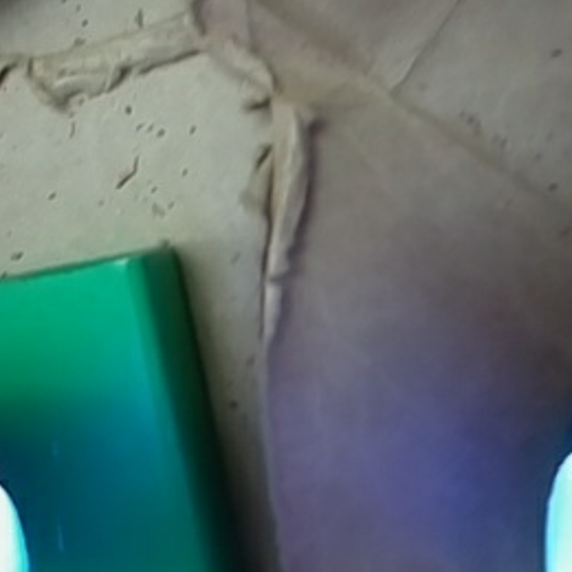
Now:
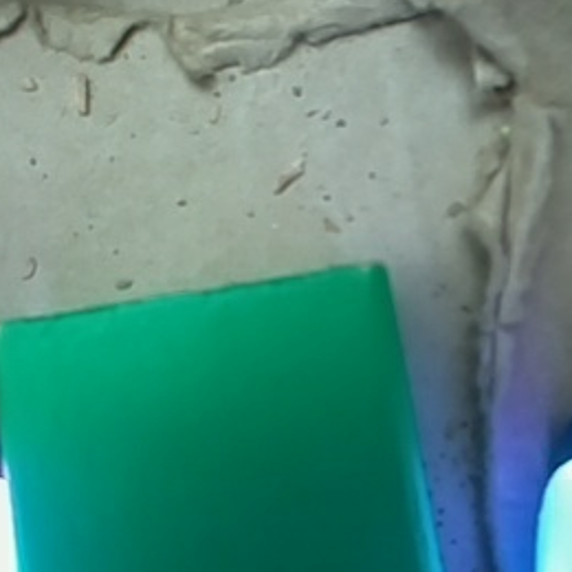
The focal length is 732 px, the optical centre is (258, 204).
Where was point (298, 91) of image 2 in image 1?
[129, 109]
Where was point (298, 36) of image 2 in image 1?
[123, 69]
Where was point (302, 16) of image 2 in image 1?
[124, 54]
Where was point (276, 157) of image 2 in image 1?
[116, 160]
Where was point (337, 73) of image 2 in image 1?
[157, 95]
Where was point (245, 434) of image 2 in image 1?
[57, 369]
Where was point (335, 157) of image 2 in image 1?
[156, 160]
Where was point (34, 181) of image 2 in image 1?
out of view
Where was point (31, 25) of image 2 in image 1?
out of view
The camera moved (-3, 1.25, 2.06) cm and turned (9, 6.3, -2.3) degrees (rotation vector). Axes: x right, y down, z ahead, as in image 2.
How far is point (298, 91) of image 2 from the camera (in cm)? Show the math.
In image 1: (129, 109)
Lens distortion: small
Corrected for the turn = (129, 109) rotated by (-9, -6.3, 2.3) degrees = (47, 217)
Shift in x = 47 − 298 = -251 px
Pixels from centre = 47 − 258 = -211 px
Depth = (focal length × move right − pixels from centre × move ahead) ÷ shift = (732 × (-3) − (-211) × 2.06) ÷ (-251) = (-2196 − (-434.66)) ÷ (-251) = -1761.34 ÷ (-251) = 7.0 cm
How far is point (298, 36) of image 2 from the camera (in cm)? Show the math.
In image 1: (123, 69)
Lens distortion: small
Corrected for the turn = (123, 69) rotated by (-9, -6.3, 2.3) degrees = (44, 177)
Shift in x = 44 − 298 = -254 px
Pixels from centre = 44 − 258 = -214 px
Depth = (focal length × move right − pixels from centre × move ahead) ÷ shift = (732 × (-3) − (-214) × 2.06) ÷ (-254) = (-2196 − (-440.84)) ÷ (-254) = -1755.16 ÷ (-254) = 6.9 cm
